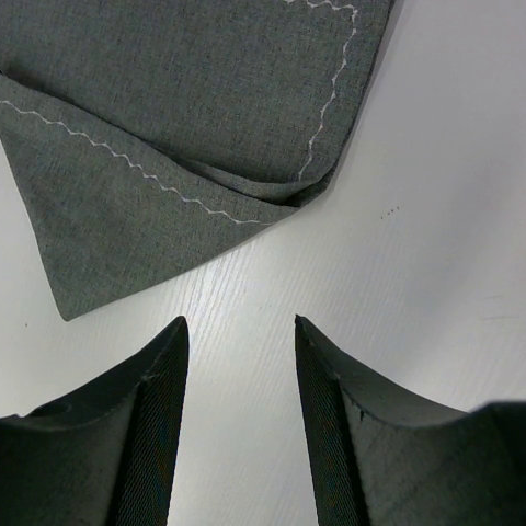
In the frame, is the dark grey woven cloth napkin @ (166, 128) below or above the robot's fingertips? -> The dark grey woven cloth napkin @ (166, 128) appears above the robot's fingertips in the frame.
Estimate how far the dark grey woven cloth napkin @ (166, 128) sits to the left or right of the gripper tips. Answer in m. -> My estimate is 0.061 m left.
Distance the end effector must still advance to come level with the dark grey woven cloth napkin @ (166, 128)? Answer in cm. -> Roughly 22.7 cm.
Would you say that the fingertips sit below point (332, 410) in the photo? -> No.
